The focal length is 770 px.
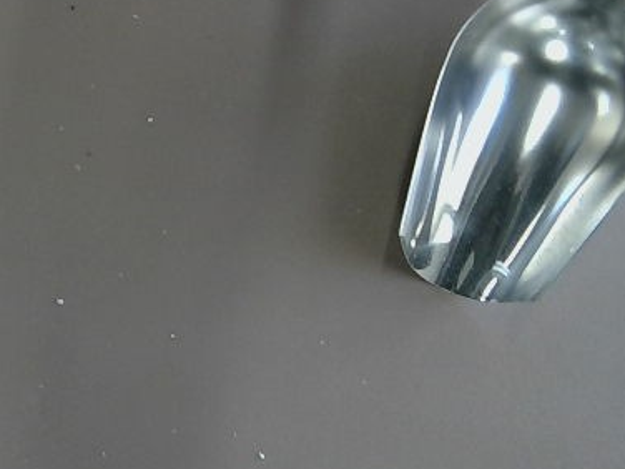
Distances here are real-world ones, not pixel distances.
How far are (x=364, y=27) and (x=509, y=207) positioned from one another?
108 mm

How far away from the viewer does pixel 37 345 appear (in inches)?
13.98

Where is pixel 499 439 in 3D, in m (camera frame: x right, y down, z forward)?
(0.085, 0.093, 0.371)

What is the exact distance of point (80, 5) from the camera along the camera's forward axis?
1.178 feet

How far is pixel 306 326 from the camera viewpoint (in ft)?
1.197

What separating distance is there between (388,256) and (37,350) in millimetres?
170

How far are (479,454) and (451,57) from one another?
181mm

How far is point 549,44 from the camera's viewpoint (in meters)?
0.349

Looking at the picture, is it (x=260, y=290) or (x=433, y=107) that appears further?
(x=260, y=290)

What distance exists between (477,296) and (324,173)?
0.089 meters

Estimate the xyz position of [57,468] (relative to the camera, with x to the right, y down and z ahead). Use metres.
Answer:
(-0.118, 0.108, 0.355)

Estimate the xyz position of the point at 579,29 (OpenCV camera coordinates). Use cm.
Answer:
(11.8, -9.1, 34.6)

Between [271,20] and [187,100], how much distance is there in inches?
2.23

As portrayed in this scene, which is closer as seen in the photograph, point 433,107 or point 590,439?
point 433,107

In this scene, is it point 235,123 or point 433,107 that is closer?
point 433,107

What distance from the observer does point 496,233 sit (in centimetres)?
35.6

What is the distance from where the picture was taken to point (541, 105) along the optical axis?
35.3cm

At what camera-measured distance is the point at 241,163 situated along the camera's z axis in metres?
0.364

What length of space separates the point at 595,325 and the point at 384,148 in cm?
12.7

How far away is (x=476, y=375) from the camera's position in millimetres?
370

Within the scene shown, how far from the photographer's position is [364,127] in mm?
369
